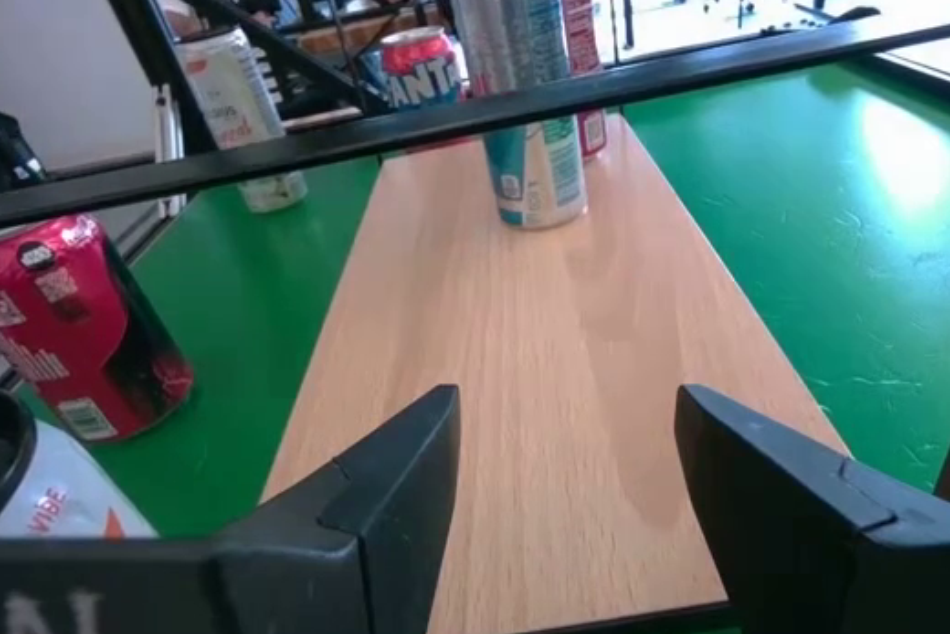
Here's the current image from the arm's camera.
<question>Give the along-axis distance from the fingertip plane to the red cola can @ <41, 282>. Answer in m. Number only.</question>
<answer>0.159</answer>
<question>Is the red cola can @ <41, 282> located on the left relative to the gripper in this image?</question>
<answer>yes</answer>
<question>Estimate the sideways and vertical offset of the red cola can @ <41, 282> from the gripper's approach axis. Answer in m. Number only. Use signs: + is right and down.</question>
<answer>(-0.233, 0.022)</answer>
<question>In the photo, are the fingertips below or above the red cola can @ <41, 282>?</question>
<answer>below</answer>
